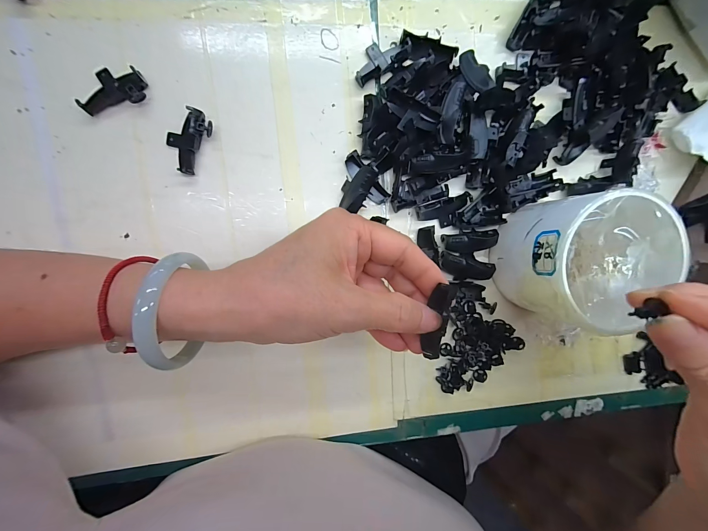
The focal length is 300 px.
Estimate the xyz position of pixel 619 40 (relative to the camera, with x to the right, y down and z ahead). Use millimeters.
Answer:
(193, -164, 222)

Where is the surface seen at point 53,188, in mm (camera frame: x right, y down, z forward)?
(-197, -51, 199)

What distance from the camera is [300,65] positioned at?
213mm

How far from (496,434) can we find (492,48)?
1.511 ft

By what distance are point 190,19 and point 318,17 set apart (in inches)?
3.33

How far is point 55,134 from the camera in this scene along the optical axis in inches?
7.71

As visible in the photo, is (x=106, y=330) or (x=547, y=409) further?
(x=547, y=409)

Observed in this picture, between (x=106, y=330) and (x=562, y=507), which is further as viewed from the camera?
(x=562, y=507)

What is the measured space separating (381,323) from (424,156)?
0.417ft

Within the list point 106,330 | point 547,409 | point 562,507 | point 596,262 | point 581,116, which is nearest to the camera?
point 106,330

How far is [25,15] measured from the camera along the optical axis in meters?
0.190

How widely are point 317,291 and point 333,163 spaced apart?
0.121 m

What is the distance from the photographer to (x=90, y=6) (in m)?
0.196

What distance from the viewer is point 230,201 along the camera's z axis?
0.214 m

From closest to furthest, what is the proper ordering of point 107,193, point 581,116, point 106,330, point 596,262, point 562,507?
point 106,330, point 596,262, point 107,193, point 581,116, point 562,507

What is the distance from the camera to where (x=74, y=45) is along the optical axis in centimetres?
19.4

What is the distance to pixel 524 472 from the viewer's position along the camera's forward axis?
835 mm

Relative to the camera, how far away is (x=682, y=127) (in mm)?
239

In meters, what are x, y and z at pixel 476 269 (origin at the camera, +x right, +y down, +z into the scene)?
(0.093, 0.003, 0.231)

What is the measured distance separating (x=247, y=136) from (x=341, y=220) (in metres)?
0.109

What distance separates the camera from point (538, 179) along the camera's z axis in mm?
240

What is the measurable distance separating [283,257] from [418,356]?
15.2cm
